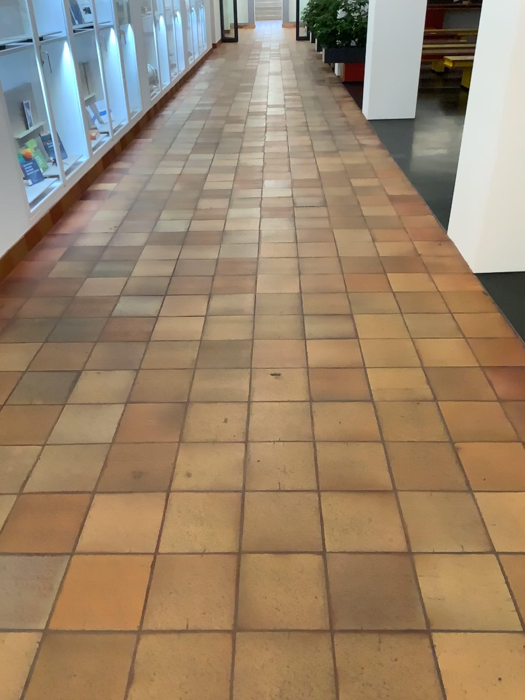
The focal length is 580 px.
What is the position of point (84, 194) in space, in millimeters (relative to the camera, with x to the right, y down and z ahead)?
(-1458, -1224, 4805)

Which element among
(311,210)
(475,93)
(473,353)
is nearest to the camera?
(473,353)

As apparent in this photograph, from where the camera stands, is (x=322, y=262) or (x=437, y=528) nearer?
(x=437, y=528)

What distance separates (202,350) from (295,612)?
4.59ft

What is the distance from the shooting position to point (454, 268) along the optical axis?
135 inches

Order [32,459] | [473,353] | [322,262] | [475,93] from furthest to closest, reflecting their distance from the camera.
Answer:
1. [322,262]
2. [475,93]
3. [473,353]
4. [32,459]

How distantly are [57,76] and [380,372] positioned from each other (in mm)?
3291

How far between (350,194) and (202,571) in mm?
3590

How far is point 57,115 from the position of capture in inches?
167

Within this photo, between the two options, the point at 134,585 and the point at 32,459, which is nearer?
the point at 134,585

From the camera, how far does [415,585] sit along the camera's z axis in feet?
5.31

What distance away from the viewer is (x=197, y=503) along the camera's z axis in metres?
1.91

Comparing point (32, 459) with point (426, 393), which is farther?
point (426, 393)

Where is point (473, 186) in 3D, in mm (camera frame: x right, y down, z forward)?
(1151, -851, 3164)

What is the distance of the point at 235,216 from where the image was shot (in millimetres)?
4270

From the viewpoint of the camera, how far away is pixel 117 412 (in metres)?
2.34

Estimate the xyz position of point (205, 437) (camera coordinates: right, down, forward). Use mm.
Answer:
(-213, 360, 2201)

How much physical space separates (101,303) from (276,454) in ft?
5.05

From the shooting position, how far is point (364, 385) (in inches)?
96.2

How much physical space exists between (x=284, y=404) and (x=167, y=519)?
2.32ft

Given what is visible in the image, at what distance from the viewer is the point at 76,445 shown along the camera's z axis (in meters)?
2.17

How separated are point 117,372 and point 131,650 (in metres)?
1.32

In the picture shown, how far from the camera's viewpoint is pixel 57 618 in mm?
1569
